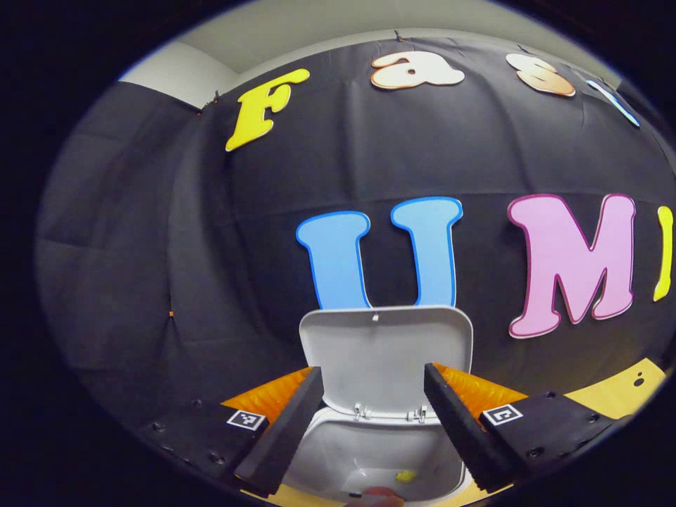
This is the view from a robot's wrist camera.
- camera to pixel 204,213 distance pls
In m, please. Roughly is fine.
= 0.63
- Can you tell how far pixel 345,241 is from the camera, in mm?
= 447
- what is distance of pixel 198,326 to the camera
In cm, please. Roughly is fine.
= 58
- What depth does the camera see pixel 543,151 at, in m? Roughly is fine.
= 0.28
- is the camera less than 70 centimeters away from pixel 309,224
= yes
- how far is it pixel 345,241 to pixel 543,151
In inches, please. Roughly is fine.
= 20
